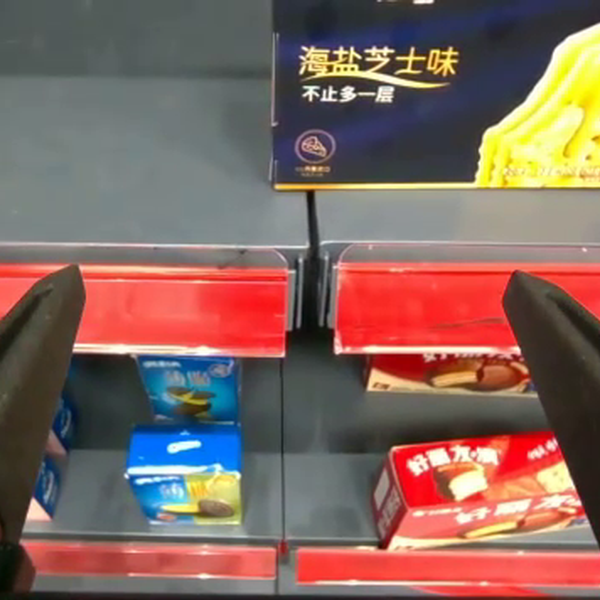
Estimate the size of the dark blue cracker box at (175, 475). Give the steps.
Real size: about 9.5 cm
Opposite edges: (127, 475), (240, 475)
Apparent size = 240 - 127 = 113 px
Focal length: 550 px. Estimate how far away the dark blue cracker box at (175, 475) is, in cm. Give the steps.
Depth = focal length * real size / apparent size = 550 * 9.5 / 113 = 46.2 cm
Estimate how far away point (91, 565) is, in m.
0.56
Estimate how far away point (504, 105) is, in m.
0.21
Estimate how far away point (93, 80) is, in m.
0.31
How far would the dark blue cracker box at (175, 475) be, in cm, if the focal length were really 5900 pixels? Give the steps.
Depth = focal length * real size / apparent size = 5900 * 9.5 / 113 = 496.0 cm
